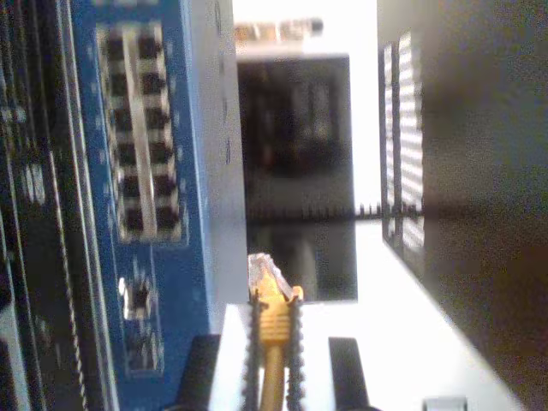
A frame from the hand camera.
Input: Does this frame include the port rows? (Y/N)
Output: Y
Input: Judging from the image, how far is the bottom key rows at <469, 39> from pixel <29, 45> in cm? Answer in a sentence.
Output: I can't tell, because I don't see any bottom key rows.
Input: What's the range from the camera to pixel <415, 79> in cm? Answer in a sentence.
Output: The depth is 43.4 cm.
Input: Estimate the camera's range to the blue switch at <193, 154>. [cm] Tell me briefly.
Output: About 21.3 cm.
